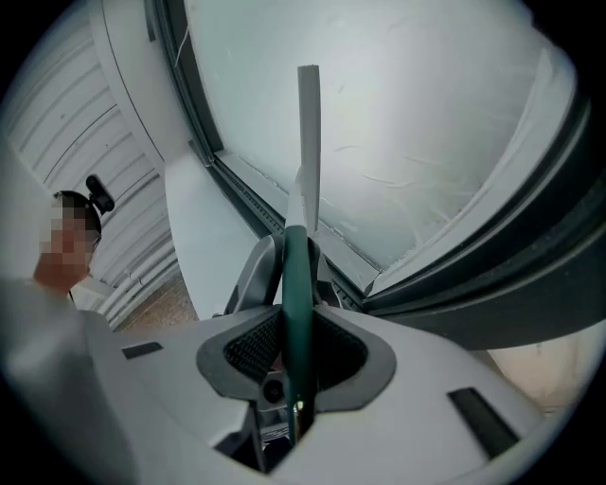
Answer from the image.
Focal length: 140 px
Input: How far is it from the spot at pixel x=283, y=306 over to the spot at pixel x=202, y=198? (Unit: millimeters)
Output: Straight line: 600 mm.
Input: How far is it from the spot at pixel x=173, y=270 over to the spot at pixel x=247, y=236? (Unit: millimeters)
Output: Straight line: 1773 mm.
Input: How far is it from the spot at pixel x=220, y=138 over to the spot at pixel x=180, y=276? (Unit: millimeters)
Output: Straight line: 1776 mm.
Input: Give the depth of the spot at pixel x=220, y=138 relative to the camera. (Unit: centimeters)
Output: Roughly 49.7 cm.
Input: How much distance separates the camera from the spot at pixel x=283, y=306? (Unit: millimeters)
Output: 93 mm from the camera.
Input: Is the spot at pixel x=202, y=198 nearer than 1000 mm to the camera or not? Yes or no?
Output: Yes
